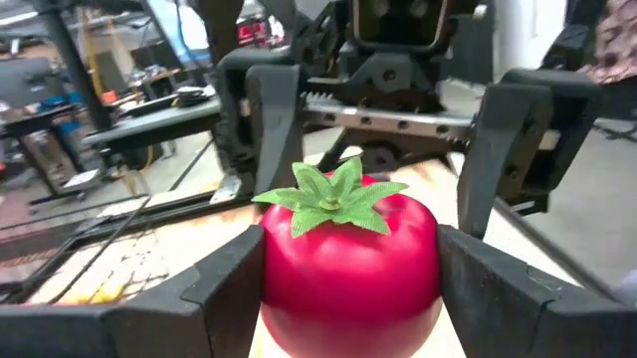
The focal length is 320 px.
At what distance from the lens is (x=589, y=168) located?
1.918m

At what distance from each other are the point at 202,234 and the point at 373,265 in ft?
1.760

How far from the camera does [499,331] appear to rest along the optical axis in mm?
70

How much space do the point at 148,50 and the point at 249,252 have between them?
506.0cm

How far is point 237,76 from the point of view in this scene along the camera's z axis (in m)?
0.171

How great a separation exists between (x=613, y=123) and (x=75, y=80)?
10.269 ft

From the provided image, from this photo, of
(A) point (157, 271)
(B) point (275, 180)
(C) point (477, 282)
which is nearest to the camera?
(C) point (477, 282)

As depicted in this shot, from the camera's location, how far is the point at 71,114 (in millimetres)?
3628

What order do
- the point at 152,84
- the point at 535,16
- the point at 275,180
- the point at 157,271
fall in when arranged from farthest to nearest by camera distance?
1. the point at 152,84
2. the point at 535,16
3. the point at 157,271
4. the point at 275,180

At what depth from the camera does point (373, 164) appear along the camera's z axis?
20.0 centimetres

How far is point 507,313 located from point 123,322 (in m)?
0.070

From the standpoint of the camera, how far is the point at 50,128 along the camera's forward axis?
3539mm

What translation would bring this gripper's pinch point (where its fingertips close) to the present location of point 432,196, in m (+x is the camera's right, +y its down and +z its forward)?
(0.165, 0.004, 0.398)

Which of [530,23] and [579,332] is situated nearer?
[579,332]

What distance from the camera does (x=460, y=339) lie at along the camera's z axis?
87 millimetres

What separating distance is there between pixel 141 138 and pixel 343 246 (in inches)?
39.82

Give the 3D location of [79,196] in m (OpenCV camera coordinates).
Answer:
(-2.735, 0.163, 3.603)

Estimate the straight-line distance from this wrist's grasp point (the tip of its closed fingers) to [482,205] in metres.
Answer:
0.048

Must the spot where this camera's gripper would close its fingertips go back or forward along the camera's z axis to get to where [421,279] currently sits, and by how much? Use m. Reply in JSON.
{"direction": "back", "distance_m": 0.020}

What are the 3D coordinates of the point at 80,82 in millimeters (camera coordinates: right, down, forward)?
(-669, -278, 885)

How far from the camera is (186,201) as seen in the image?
676 mm

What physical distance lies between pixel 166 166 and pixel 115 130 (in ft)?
10.294

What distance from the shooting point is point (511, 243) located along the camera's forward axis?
0.378m

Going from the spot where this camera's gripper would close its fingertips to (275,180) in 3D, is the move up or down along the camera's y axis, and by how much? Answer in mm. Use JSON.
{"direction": "up", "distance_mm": 20}

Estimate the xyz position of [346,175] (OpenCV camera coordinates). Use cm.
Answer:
(0.8, -0.2, 10.4)

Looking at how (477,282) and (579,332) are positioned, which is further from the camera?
(477,282)

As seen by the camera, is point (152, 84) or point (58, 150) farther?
point (152, 84)
